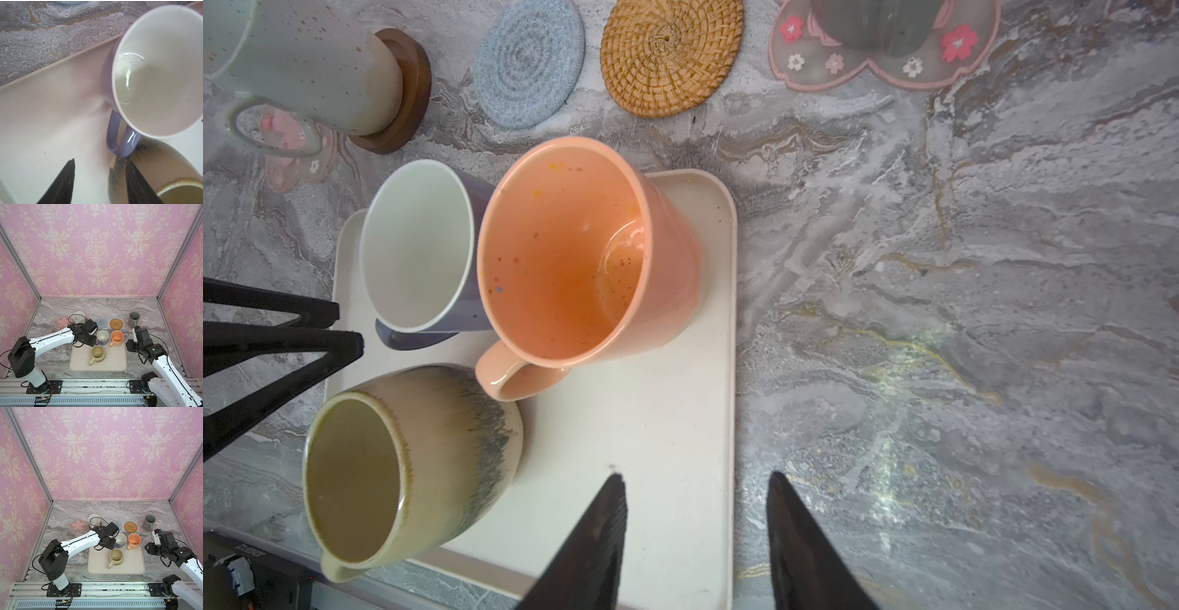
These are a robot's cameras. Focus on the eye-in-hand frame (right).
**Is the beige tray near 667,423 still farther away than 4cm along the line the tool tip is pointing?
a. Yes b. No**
a.

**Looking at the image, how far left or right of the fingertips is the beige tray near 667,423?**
Left by 1.5cm

